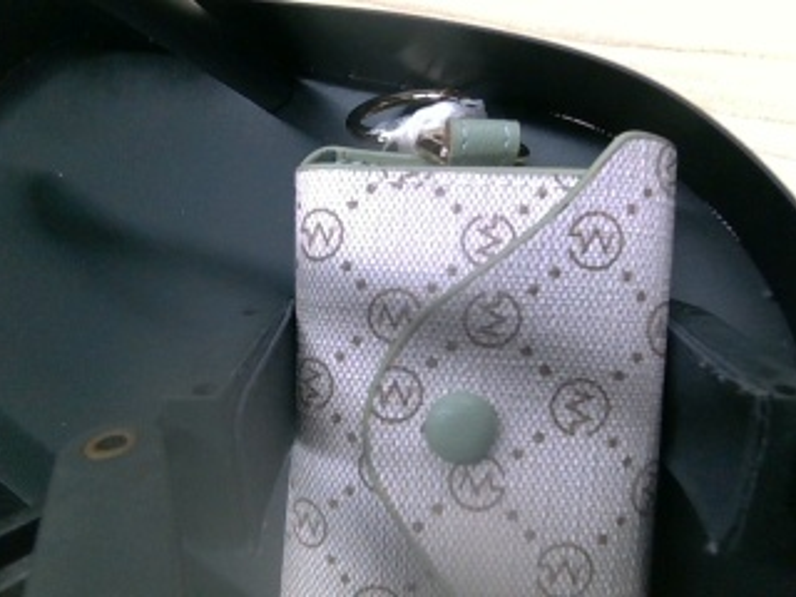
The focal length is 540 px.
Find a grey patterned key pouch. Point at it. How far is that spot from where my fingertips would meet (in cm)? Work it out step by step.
Where the fingertips would meet: pixel (459, 329), depth ≈ 11.2 cm
Grey patterned key pouch: pixel (486, 269), depth ≈ 8.0 cm
Ahead = object depth - fingertip depth = 8.0 - 11.2 = -3.2 cm
Right of the fingertips ≈ 0.1 cm
Down from the fingertips ≈ -1.1 cm
Distance = √(ahead² + right² + down²) = √((-3.2)² + 0.1² + (-1.1)²) = 3.4 cm
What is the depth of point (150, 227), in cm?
16.0
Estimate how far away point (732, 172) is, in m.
0.09
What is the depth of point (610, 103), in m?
0.10
